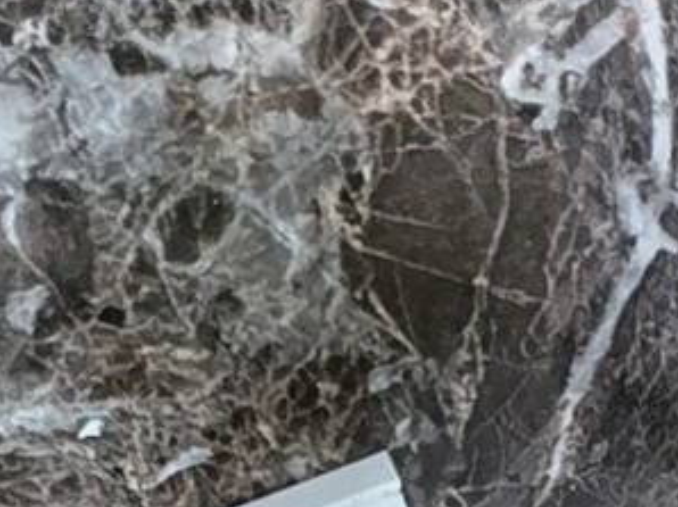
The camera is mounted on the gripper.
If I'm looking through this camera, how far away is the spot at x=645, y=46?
10.2 cm

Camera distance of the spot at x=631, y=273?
11.0 cm

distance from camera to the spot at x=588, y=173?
10.5 cm

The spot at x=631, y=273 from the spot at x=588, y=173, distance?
1.7 cm

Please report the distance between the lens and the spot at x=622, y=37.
10.1 cm

